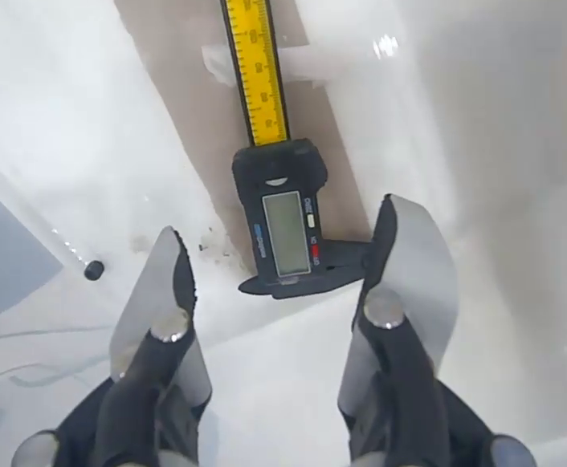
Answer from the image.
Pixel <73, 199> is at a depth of 16.4 cm.
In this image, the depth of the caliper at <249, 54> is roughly 12.8 cm.
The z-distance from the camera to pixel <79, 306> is 19.3 cm.
